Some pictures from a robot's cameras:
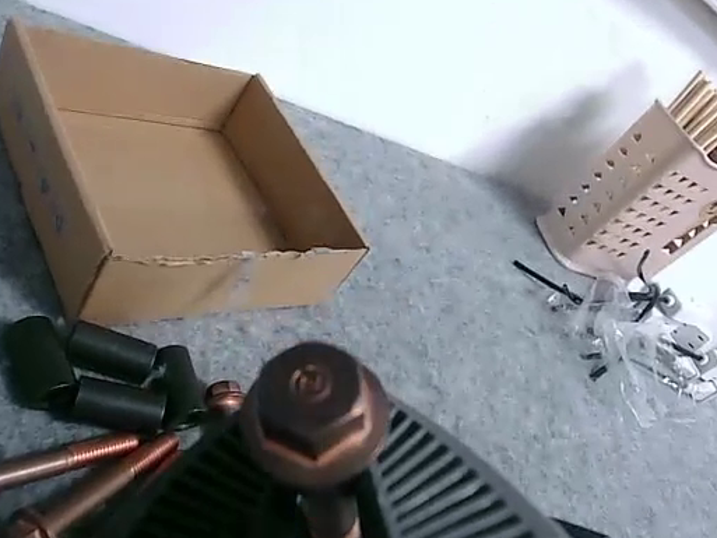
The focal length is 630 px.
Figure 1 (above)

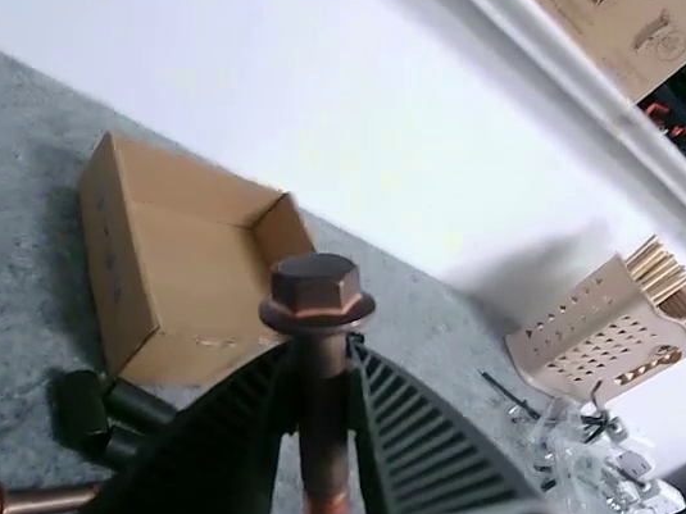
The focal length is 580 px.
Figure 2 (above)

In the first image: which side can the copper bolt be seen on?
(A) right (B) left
(B) left
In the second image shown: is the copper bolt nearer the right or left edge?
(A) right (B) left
(B) left
